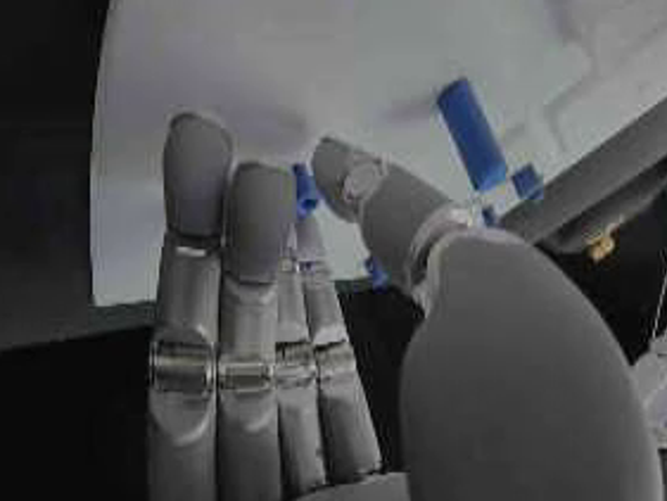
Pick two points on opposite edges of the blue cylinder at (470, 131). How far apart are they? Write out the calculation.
True size: about 4.6 cm
Edges: (451, 85), (494, 186)
Apparent size = sqrt((494 - 451)^2 + (186 - 85)^2) = 110 px
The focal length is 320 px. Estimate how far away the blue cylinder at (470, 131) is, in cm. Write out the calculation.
Distance from the camera = focal length * true size / apparent size = 320 * 4.6 / 110 = 13.4 cm
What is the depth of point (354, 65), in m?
0.112
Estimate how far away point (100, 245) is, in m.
0.120
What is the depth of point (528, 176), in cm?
25.1
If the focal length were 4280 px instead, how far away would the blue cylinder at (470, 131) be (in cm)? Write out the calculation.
Distance from the camera = focal length * true size / apparent size = 4280 * 4.6 / 110 = 179.0 cm
